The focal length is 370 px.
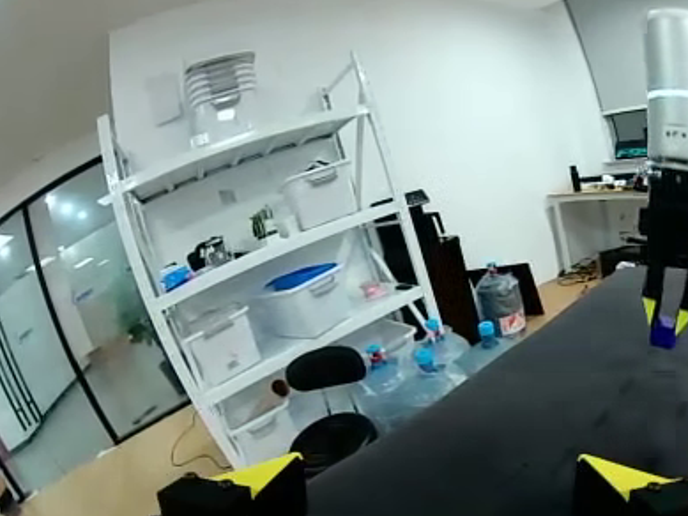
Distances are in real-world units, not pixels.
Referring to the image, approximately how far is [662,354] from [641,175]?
2322 millimetres

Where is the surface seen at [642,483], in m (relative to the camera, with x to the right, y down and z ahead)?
(0.068, 0.052, 0.054)

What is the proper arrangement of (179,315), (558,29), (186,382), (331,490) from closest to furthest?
1. (331,490)
2. (186,382)
3. (179,315)
4. (558,29)

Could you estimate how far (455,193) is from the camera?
2.178 metres

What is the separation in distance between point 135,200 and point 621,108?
10.993ft

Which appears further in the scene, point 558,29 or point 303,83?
point 558,29

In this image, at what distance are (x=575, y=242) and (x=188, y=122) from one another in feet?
9.341

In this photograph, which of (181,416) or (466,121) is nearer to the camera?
(466,121)

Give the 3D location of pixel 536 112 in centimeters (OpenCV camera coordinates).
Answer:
(133.2, -114.9, 235.3)

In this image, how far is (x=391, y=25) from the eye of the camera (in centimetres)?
197.8

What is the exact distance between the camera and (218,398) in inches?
51.84

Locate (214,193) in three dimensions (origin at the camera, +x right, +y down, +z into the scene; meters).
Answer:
(-0.635, -0.325, 1.724)

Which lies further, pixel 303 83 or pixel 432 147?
pixel 432 147

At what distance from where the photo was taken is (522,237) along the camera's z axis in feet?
7.827

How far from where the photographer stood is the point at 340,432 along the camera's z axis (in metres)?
1.124

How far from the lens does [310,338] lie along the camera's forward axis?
1474mm

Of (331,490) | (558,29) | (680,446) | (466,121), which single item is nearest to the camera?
(680,446)

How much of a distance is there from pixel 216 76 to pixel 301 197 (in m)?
0.632

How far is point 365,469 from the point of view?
0.380 meters

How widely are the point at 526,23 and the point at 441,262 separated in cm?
215.6

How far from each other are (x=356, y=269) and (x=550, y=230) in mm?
1554

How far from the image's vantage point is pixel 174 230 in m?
1.655

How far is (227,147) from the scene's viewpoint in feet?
4.460
